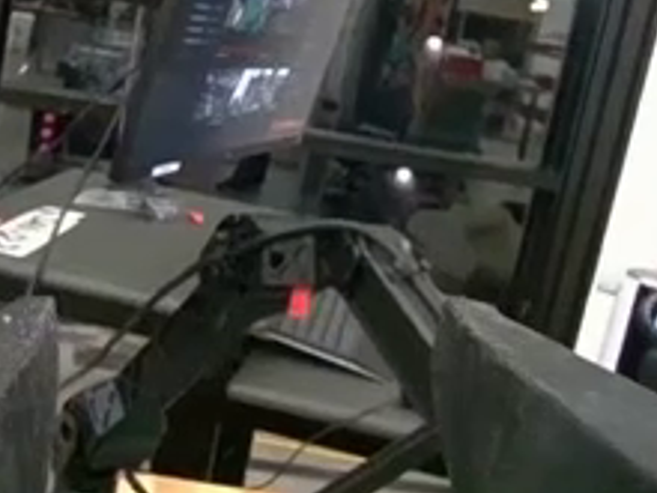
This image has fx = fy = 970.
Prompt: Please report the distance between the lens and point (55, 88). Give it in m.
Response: 3.42m.

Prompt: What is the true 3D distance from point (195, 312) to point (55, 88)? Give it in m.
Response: 2.93m.

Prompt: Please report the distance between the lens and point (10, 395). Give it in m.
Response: 0.08m.

